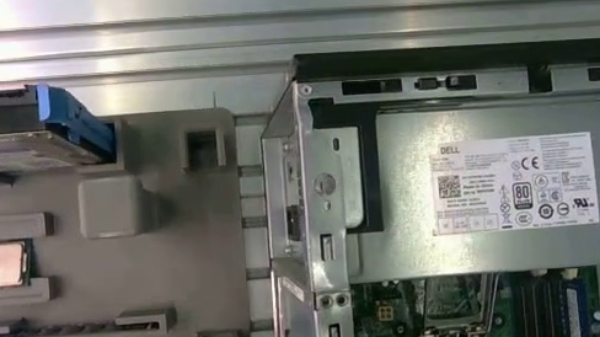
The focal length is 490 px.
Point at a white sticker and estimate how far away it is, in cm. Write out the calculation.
Pixel: (529, 182)
Edge pixels: (433, 189), (594, 177)
Span in the image = sqrt((594 - 433)^2 + (189 - 177)^2) = 161 px
True span ≈ 7.7 cm
Distance = focal length * true span / span in the image = 490 * 7.7 / 161 = 23.4 cm
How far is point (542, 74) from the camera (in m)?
0.216
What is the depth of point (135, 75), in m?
0.380
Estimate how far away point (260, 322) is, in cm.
37.3
